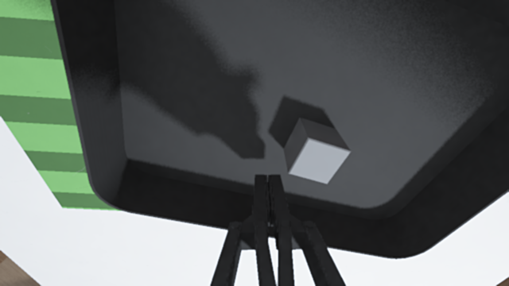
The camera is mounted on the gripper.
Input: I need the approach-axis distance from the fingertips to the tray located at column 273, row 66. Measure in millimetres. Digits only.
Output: 23
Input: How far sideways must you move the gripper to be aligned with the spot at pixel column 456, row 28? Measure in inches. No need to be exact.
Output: right: 5
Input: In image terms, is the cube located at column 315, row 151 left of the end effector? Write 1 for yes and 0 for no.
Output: 0
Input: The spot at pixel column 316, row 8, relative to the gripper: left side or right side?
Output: right
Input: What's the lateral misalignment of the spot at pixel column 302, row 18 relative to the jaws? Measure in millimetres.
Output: right: 20
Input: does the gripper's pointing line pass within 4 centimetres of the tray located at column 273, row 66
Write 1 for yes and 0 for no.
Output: 0
